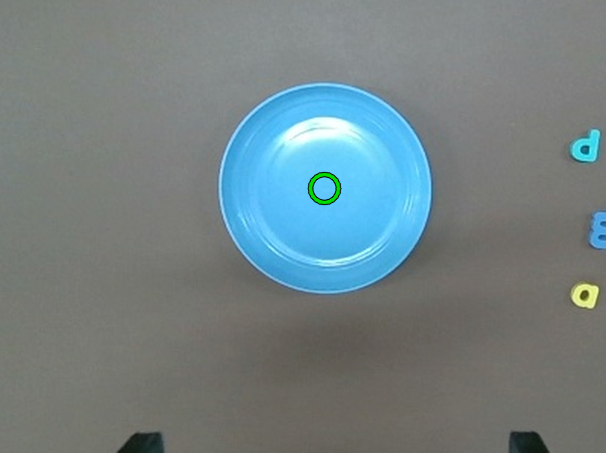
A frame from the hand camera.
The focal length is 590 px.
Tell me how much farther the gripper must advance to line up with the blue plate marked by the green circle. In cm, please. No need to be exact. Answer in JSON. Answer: {"answer_cm": 41}
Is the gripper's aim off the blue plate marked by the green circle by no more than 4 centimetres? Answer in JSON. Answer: {"answer": false}
